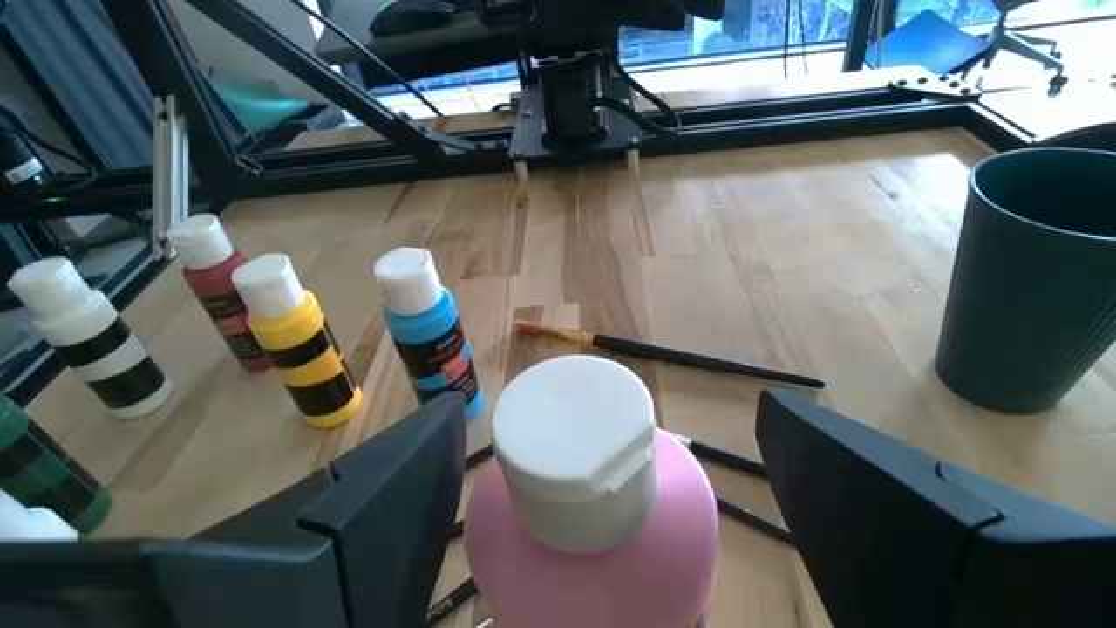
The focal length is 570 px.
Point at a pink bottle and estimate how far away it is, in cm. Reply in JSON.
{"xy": [590, 517], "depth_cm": 8.9}
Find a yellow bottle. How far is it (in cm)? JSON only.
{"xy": [288, 325], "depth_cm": 27.5}
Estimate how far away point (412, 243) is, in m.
0.469
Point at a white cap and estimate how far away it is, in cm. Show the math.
Position in the image: (576, 409)
Opposite edges: (573, 356), (573, 552)
Span in pixels = 552 - 356 = 196 px
Physical span ~ 3.3 cm
Depth = focal length * physical span / span in pixels = 570 * 3.3 / 196 = 9.6 cm
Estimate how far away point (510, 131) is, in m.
0.586
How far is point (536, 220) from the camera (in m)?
0.474
